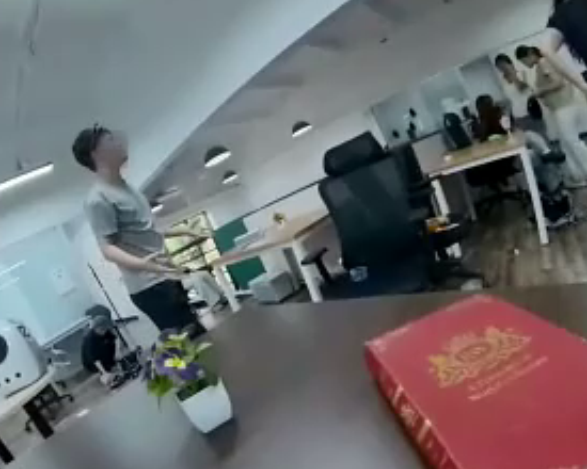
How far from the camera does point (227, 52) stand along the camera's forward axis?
318.5cm

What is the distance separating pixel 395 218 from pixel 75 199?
18.166ft

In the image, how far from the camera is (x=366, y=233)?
1958mm

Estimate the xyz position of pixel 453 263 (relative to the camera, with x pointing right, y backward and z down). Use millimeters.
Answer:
(1123, -2352, 155)

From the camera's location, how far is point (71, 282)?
445.5cm

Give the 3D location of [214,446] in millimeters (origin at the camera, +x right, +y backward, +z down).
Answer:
(-90, -359, 279)

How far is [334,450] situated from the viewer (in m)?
0.30

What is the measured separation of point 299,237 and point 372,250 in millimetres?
564

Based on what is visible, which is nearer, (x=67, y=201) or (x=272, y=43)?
(x=272, y=43)

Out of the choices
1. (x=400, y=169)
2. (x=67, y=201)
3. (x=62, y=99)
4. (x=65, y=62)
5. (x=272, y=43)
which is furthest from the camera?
(x=67, y=201)

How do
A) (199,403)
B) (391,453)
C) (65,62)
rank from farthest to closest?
(65,62) > (199,403) > (391,453)

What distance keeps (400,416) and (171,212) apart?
6.19 m

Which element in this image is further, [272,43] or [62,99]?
[62,99]

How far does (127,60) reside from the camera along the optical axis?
3.87 metres

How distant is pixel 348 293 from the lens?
1779 millimetres

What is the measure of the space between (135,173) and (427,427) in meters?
5.26

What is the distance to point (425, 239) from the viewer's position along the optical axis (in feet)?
6.04

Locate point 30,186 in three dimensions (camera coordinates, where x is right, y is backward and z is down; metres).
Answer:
(-4.362, -4.528, -1.142)

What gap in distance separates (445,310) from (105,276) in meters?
5.71

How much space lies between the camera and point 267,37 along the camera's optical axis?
2922 millimetres

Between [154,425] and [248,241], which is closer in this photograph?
[154,425]

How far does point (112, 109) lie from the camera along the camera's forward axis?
4426 mm

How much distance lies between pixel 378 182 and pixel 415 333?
1.63 metres
